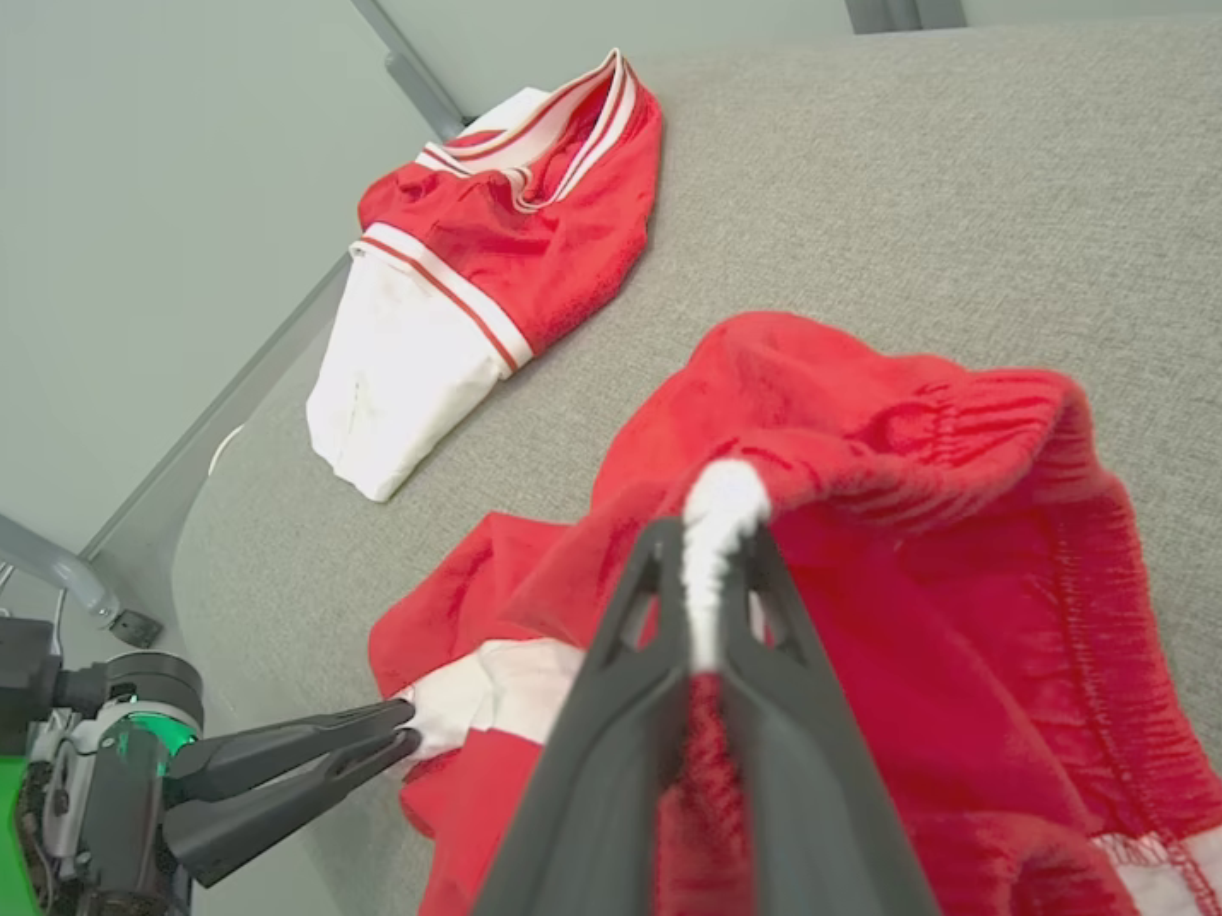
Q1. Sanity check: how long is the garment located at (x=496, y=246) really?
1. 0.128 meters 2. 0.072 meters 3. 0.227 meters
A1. 3

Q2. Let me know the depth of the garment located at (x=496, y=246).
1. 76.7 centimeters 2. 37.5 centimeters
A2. 2

